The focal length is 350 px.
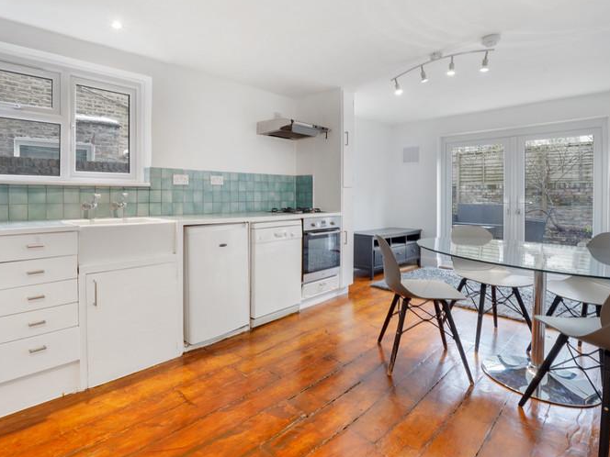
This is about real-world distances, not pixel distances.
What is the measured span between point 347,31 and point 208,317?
7.68 ft

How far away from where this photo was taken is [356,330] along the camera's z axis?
3122 mm

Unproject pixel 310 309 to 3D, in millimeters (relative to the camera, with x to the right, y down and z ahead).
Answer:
(7, 789, 3658)

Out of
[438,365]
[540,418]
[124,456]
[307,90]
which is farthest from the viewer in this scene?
[307,90]

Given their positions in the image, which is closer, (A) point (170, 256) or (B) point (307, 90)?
(A) point (170, 256)

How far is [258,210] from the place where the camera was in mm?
3905

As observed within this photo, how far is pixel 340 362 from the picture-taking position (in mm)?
2535

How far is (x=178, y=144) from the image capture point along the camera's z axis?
307 cm

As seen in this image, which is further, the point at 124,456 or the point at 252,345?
the point at 252,345

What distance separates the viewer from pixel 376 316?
139 inches

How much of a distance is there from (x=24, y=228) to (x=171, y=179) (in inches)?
58.0

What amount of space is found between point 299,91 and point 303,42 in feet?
4.29

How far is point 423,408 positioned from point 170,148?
264cm

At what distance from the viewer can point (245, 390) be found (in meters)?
2.11

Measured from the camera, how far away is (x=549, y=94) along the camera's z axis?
15.3 ft

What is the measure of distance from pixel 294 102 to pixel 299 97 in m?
0.08

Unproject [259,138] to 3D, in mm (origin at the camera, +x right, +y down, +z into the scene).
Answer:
(-543, -1021, 3864)

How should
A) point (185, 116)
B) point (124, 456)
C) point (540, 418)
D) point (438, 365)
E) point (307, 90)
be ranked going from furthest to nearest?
point (307, 90)
point (185, 116)
point (438, 365)
point (540, 418)
point (124, 456)

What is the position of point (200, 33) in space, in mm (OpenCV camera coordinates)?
(-775, -1435, 2396)

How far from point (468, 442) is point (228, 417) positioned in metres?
1.12

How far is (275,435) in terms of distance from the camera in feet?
5.79

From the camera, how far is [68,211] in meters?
2.33
